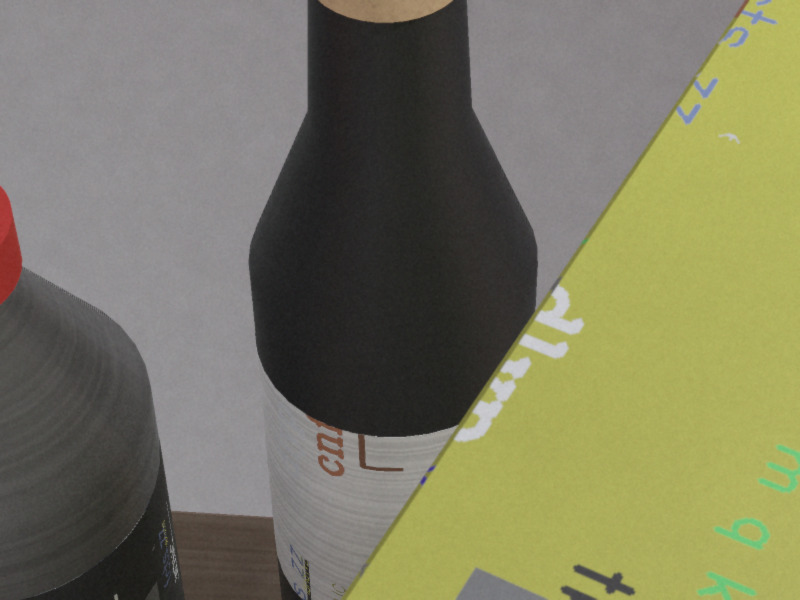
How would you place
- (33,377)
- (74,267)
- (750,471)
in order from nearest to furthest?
(750,471) < (33,377) < (74,267)

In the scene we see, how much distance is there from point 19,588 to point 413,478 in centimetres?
8.6

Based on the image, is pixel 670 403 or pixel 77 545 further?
pixel 77 545

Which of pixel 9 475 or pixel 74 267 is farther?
pixel 74 267

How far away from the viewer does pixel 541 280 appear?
1.699 meters

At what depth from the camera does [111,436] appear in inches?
16.48

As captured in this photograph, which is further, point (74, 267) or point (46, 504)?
point (74, 267)

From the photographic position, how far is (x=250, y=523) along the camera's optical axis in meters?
0.567

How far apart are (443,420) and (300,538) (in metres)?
0.062

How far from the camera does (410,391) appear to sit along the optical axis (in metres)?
0.429

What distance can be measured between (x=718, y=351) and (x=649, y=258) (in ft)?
0.049

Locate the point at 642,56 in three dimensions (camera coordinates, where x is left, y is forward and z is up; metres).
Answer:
(-0.213, 1.874, 0.214)

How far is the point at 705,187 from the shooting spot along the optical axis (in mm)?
245

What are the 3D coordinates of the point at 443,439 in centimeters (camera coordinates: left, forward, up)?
(-0.9, 44.3, -2.9)

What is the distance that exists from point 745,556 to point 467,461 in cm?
3.0

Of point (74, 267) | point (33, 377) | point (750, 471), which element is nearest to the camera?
point (750, 471)

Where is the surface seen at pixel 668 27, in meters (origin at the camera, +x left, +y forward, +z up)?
(-0.239, 1.899, 0.242)

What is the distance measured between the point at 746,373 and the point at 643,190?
29 mm

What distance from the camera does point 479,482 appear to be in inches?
8.55

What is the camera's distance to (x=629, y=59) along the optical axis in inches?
73.70

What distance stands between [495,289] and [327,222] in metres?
0.038

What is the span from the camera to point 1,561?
412 millimetres

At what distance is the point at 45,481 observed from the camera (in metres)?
0.409
